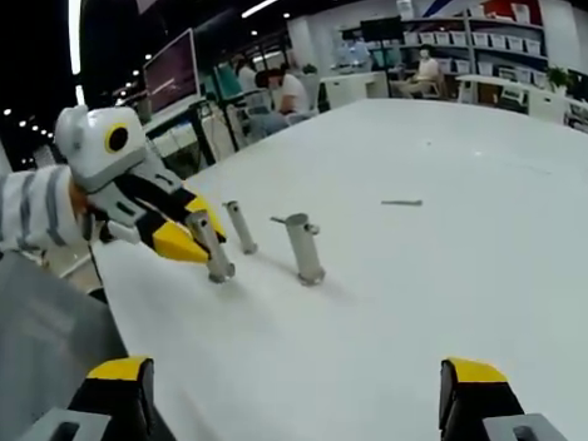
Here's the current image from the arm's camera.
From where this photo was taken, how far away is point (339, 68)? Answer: about 463.0 centimeters
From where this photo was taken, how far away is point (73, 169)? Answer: about 17.8 centimeters
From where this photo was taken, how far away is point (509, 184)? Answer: about 29.9 centimeters
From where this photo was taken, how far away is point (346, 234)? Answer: about 28.9 centimeters
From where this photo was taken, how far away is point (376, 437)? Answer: about 11.2 centimeters
